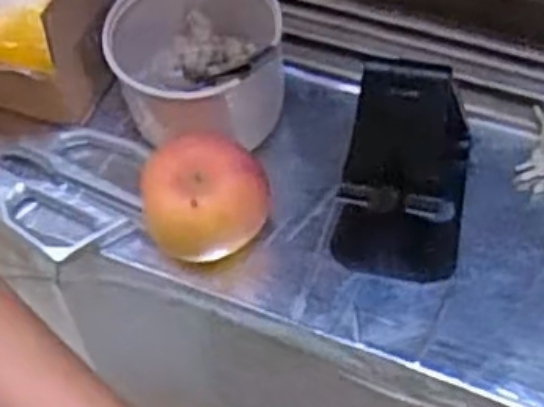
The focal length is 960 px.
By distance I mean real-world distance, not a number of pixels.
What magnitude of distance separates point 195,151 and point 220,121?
101 mm

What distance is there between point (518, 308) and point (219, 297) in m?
0.173

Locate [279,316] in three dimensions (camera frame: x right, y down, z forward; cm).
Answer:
(0.4, 6.6, 55.8)

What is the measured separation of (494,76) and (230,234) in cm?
20.5

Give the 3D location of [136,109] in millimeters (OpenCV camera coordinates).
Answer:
(-91, -63, 640)

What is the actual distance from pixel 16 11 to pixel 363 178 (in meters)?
0.270

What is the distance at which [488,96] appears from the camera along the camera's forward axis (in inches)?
24.18

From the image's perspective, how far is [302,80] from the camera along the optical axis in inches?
25.71

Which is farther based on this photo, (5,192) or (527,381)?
(5,192)

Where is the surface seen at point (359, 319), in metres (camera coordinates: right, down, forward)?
(0.050, 0.067, 0.550)

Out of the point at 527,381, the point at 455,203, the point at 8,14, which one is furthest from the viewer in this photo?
the point at 8,14

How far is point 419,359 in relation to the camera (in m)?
0.532

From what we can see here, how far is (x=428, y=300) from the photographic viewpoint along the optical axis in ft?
1.819

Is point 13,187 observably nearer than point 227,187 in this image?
No

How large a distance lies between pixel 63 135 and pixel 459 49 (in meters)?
0.267

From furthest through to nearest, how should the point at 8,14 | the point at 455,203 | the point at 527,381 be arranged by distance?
the point at 8,14, the point at 455,203, the point at 527,381

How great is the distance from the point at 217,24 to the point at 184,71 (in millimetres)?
51

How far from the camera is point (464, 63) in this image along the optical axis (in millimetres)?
628

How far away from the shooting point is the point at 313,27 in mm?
657

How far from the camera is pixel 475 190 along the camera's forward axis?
59.6cm

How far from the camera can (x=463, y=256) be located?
0.573 metres

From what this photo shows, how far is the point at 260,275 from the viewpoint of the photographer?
576 millimetres

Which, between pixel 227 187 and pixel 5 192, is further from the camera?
pixel 5 192
